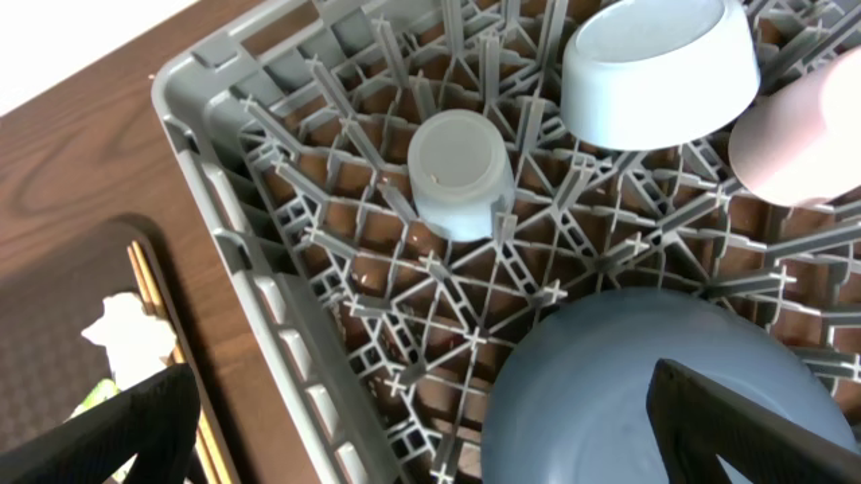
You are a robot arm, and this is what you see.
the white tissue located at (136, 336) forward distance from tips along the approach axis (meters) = 0.219
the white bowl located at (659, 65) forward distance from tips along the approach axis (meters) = 0.180
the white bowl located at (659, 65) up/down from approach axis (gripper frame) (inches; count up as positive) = +2.4
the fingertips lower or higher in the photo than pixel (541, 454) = higher
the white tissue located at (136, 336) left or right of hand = left
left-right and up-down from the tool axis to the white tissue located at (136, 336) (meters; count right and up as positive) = (-0.241, -0.150)
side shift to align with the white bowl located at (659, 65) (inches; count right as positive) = +4.9
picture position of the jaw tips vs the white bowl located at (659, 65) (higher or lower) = lower
